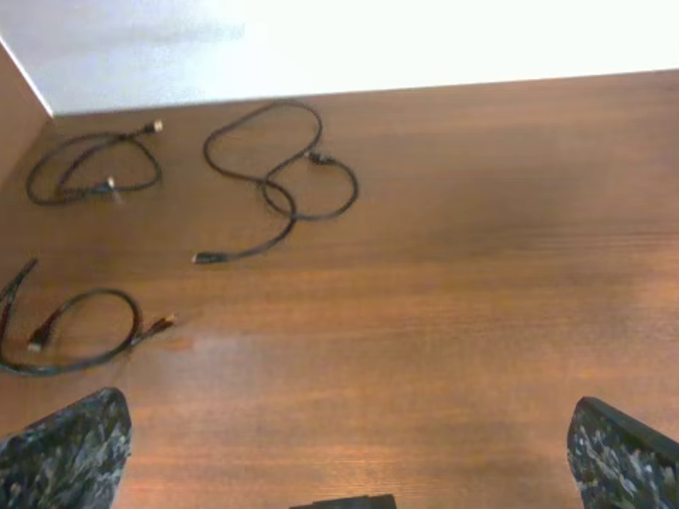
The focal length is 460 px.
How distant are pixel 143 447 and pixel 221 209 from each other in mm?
333

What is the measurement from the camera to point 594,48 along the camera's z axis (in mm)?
794

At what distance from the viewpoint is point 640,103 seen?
2.488 feet

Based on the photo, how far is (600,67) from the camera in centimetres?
82.1

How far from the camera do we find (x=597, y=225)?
0.592m

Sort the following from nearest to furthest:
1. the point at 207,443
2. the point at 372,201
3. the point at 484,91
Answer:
the point at 207,443
the point at 372,201
the point at 484,91

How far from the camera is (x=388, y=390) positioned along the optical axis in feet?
1.555

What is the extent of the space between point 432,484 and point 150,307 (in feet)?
1.249

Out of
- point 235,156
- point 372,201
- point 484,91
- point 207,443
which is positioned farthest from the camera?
point 484,91

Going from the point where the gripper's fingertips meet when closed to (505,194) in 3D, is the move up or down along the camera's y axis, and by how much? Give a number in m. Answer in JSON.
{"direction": "up", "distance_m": 0.120}

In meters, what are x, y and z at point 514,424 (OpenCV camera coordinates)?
(0.171, 0.167, 0.440)

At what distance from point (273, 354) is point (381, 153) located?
37.2 centimetres

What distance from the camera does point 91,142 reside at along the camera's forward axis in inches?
31.96

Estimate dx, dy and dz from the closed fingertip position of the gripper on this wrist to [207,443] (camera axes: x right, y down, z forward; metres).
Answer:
(-0.133, 0.152, 0.361)

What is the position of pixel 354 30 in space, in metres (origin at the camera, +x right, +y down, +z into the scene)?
(0.026, -0.381, 0.777)

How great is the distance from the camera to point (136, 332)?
1.797 feet

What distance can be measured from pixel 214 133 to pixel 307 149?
176 millimetres

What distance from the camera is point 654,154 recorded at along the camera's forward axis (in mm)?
673

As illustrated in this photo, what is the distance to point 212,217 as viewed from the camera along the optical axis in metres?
0.664

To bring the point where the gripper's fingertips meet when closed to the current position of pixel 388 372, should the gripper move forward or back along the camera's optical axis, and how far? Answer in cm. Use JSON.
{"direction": "forward", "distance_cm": 39.2}

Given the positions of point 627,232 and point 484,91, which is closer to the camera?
point 627,232

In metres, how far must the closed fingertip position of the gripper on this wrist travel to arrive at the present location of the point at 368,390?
0.397

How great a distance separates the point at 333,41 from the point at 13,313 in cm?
62.7

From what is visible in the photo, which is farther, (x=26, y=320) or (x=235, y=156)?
(x=235, y=156)

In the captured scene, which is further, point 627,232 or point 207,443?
point 627,232

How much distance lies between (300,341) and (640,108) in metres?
0.691

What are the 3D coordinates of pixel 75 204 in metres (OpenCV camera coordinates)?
(-0.398, -0.076, 0.708)
